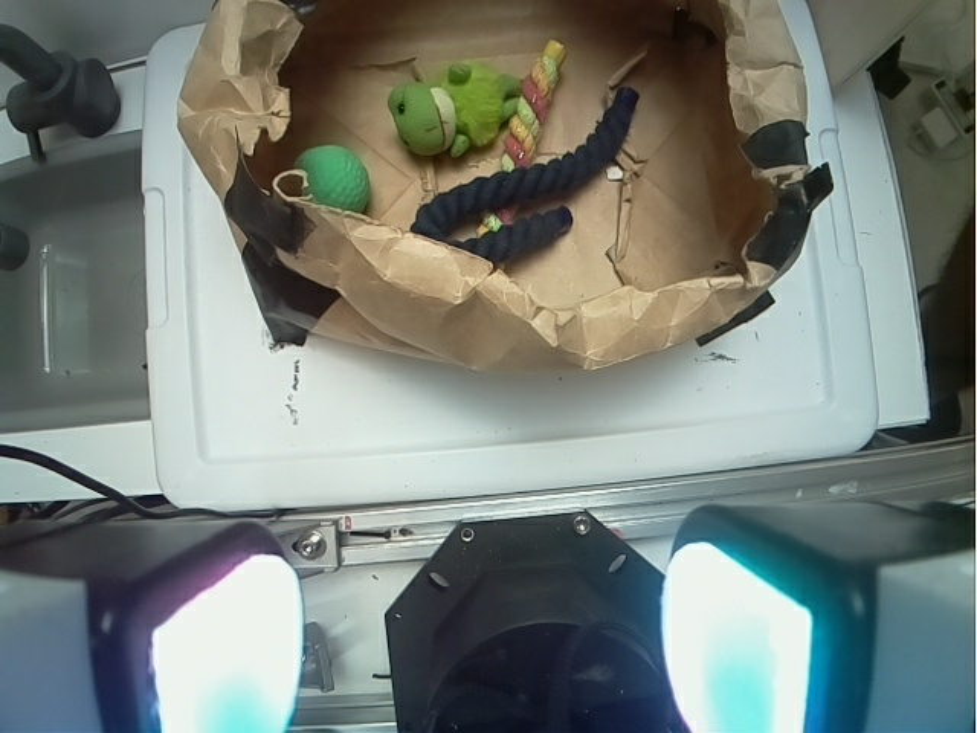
A gripper closing on the lime-green plush animal needs an opening of about 4 cm.
The direct distance between the lime-green plush animal seen at 455,113 and the green ball seen at 338,174 works out to 7 cm.
